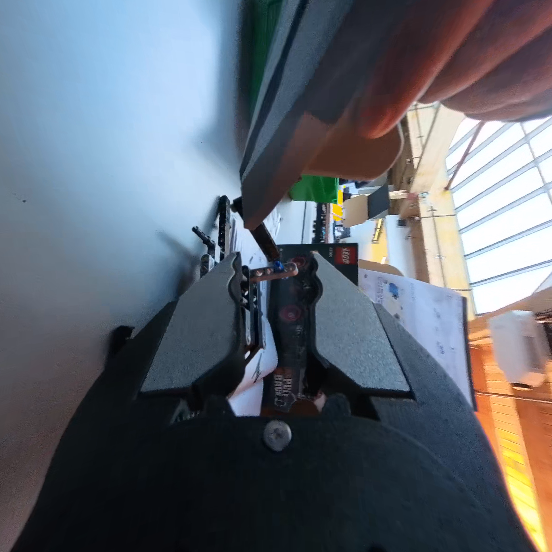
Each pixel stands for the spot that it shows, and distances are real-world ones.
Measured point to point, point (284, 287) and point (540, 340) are 3370mm apart.
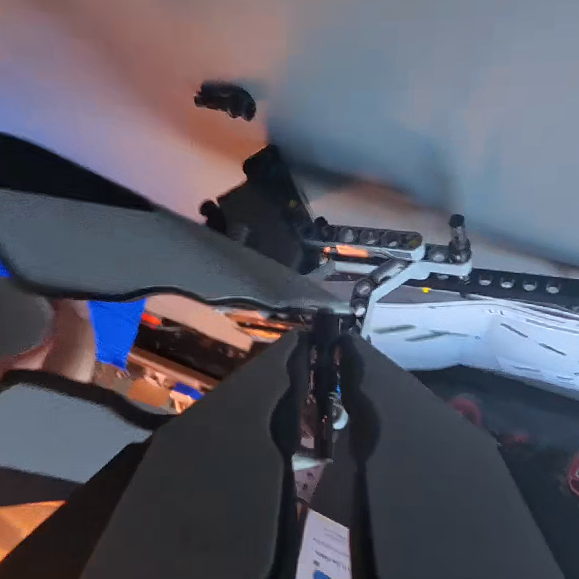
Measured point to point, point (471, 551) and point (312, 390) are 67mm apart.
